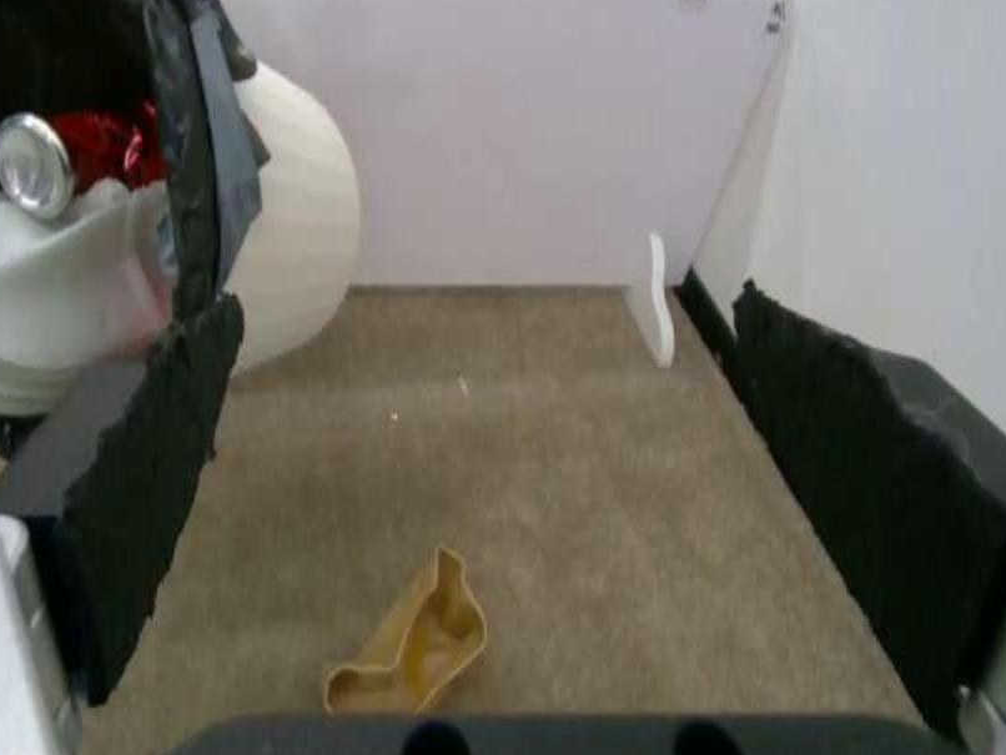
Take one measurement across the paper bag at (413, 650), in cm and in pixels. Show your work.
Physical size ≈ 9.3 cm
Opposite edges: (381, 622), (451, 683)
Size in pixels = √((451 − 381)² + (683 − 622)²) = 93 px
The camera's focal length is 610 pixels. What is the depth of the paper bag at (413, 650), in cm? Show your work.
Depth = focal length × physical size / size in pixels = 610 × 9.3 / 93 = 61.0 cm
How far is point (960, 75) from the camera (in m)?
0.622
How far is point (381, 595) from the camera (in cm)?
66.8
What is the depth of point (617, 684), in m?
0.649
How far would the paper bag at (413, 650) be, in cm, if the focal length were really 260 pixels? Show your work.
Depth = focal length × physical size / size in pixels = 260 × 9.3 / 93 = 26.0 cm
